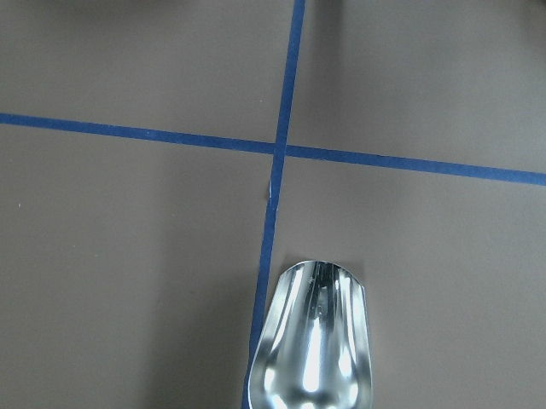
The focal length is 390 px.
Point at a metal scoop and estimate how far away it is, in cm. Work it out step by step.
Location: (311, 364)
Edge pixels: (261, 334), (368, 334)
Apparent span = 368 − 261 = 107 px
True span ≈ 8.9 cm
Distance from the camera = focal length × true span ÷ apparent span = 390 × 8.9 ÷ 107 = 32.4 cm
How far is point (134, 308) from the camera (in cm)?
36.4
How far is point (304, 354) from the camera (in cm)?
32.6
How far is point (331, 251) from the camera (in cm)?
34.8
